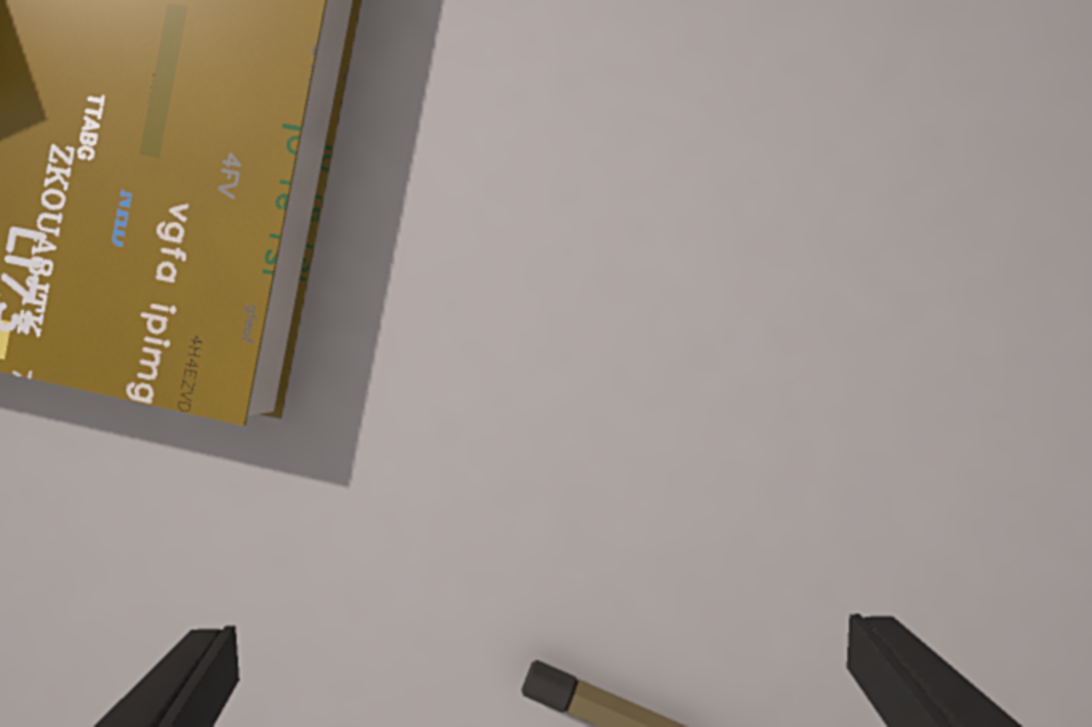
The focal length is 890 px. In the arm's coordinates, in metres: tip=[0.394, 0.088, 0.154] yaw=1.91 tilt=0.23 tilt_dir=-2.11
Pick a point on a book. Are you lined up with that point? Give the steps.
Book: pixel (114, 176)
Spot straight below the gripper: (584, 537)
Gap right in the picture ≈ -0.104 m
Gap up in the picture ≈ 0.086 m
Picture right, in the arm's axes = (cos(yaw), sin(yaw)) = (cos(1.91), sin(1.91)) = (-0.333, 0.943)
Picture up, in the arm's axes = (-sin(yaw), cos(yaw)) = (-0.943, -0.333)
Move = gap right * picture right + gap up * picture up = -0.104 * (-0.333, 0.943) + 0.086 * (-0.943, -0.333) = (-0.046, -0.127) m
New position = tip + move = (0.394, 0.088) + (-0.046, -0.127) = (0.348, -0.039) m
Length of the move = sqrt((-0.046)^2 + (-0.127)^2) = 0.135 m
Lined up (within 0.02 m)? 0.135 >= 0.02, so no
